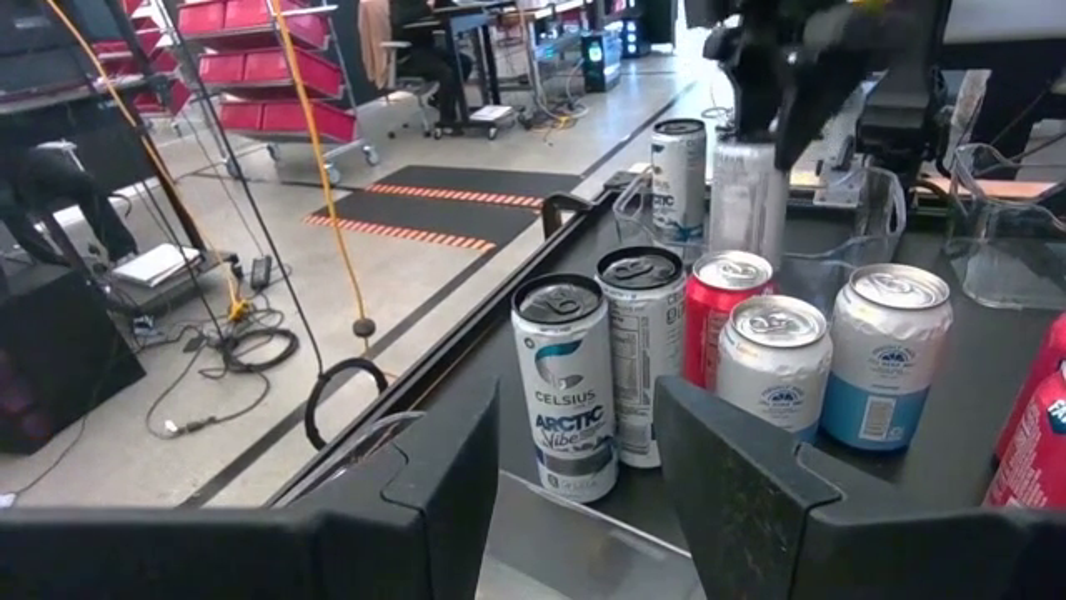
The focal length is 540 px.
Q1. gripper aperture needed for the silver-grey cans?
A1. 5.4 cm

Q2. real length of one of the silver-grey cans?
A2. 15.3 cm

